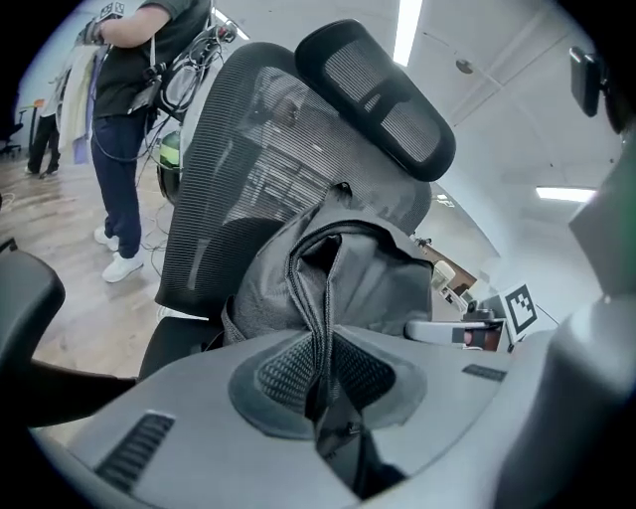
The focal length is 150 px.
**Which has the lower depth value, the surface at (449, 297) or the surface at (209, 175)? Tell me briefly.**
Closer: the surface at (209, 175)

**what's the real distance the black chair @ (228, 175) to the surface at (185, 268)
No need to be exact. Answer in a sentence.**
That's roughly 16 cm.

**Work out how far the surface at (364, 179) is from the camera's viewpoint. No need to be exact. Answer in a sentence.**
It's roughly 27 cm from the lens.

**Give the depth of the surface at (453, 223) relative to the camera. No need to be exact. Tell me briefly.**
Looks like 354 cm.

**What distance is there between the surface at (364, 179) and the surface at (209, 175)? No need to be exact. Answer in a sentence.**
The distance is about 26 cm.

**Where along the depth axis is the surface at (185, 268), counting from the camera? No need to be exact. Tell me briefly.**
Depth: 19 cm.

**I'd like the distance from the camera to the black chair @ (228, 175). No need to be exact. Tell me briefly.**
Maybe 17 cm.

